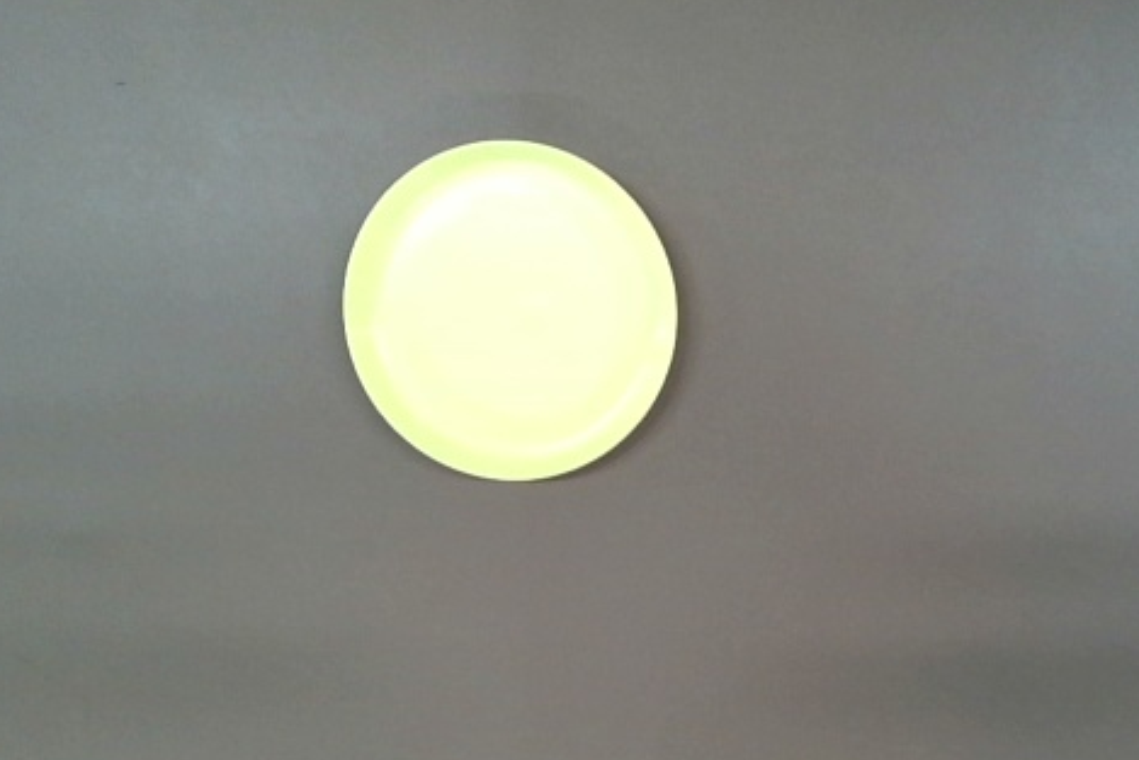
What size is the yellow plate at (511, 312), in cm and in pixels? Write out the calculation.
Physical size ≈ 18.6 cm
Edges: (511, 142), (511, 479)
Size in the image = 479 - 142 = 337 px
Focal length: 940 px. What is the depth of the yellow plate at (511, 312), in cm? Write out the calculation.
Distance from the camera = focal length · physical size / size in the image = 940 · 18.6 / 337 = 51.9 cm
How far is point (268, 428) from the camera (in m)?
0.552
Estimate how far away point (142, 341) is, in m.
0.543
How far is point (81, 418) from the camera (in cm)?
55.3
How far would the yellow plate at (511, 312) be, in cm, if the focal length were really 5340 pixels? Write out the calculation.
Distance from the camera = focal length · physical size / size in the image = 5340 · 18.6 / 337 = 294.7 cm
